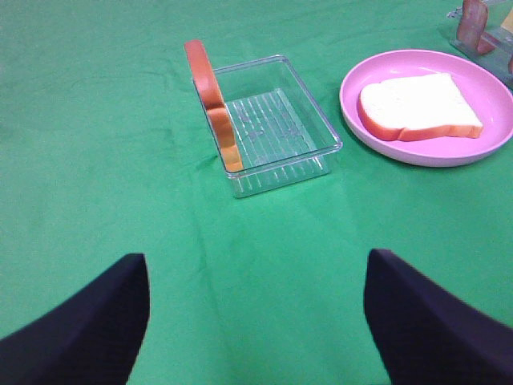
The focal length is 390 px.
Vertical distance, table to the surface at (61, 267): 0.0 centimetres
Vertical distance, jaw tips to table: 24.3 centimetres
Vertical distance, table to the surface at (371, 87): 2.3 centimetres
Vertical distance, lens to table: 35.5 centimetres
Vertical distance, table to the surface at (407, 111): 2.4 centimetres
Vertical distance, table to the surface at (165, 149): 0.0 centimetres
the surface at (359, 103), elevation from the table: 1.7 centimetres
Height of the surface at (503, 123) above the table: 1.6 centimetres
